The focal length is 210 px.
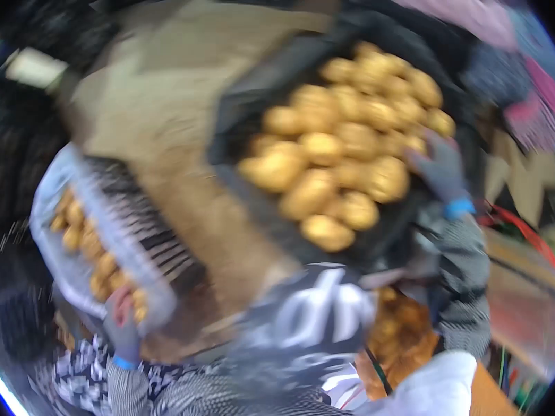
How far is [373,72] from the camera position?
35.5cm

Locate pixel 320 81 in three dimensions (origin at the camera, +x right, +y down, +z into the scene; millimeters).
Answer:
(84, -245, 358)

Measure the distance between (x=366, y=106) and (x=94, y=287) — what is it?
0.880 metres

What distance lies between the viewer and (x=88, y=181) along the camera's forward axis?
358mm

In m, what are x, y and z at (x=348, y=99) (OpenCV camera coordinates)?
(0.141, -0.216, 0.371)

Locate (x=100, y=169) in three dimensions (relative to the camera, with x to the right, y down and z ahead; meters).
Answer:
(-0.479, -0.108, 0.424)

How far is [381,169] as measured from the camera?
354 millimetres

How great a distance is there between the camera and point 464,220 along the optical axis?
9.34 inches

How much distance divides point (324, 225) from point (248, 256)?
329 mm

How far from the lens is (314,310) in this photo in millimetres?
154

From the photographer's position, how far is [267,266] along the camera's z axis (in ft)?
1.994

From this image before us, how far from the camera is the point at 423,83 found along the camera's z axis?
0.335 meters

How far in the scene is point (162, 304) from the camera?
14.05 inches

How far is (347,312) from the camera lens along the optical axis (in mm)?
153
